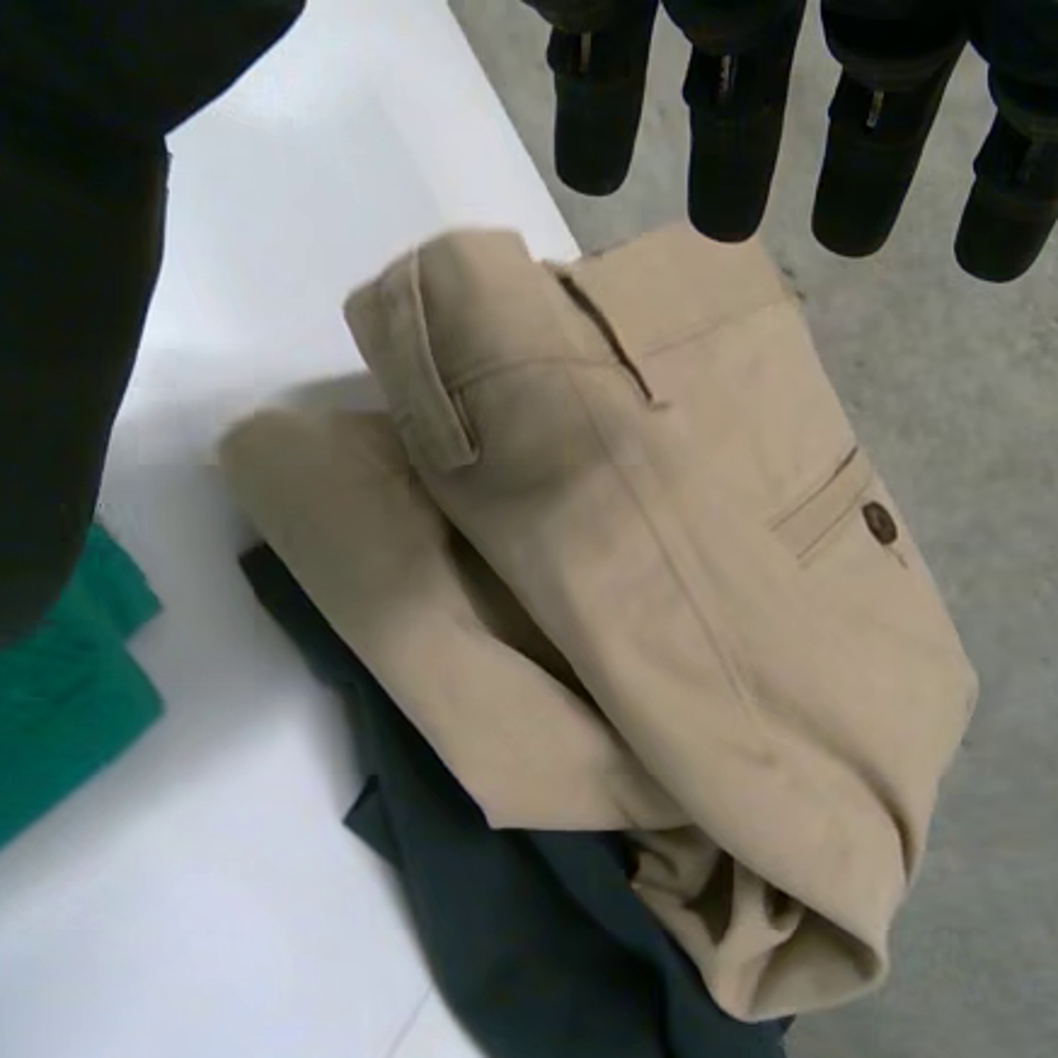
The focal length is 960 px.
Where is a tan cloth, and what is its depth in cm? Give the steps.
Position in the image: (621, 417)
Edge pixels: (402, 259), (907, 882)
Apparent size = √((907 − 402)² + (882 − 259)²) = 802 px
Physical size ≈ 21.3 cm
Distance = focal length × physical size ÷ apparent size = 960 × 21.3 ÷ 802 = 25.5 cm
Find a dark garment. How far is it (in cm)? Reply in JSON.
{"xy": [582, 1003], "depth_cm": 26.0}
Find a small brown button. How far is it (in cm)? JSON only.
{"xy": [880, 519], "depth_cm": 31.9}
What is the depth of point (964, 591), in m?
0.624
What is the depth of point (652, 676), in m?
0.233
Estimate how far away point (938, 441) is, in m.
0.594
